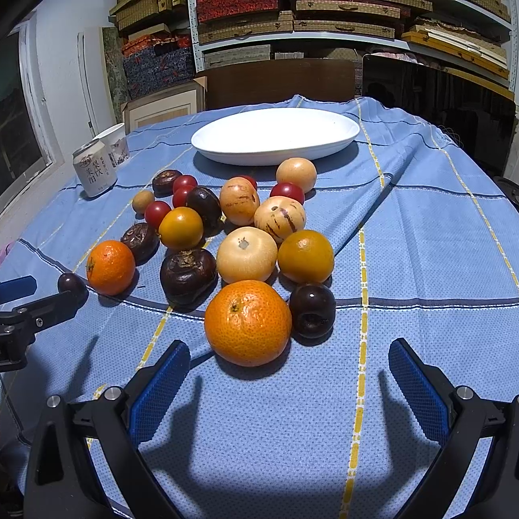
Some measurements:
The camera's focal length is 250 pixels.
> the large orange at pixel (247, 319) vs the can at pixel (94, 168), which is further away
can
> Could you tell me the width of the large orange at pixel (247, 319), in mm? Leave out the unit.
45
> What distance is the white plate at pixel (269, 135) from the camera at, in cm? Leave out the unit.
37.2
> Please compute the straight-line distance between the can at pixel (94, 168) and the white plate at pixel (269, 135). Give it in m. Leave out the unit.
0.302
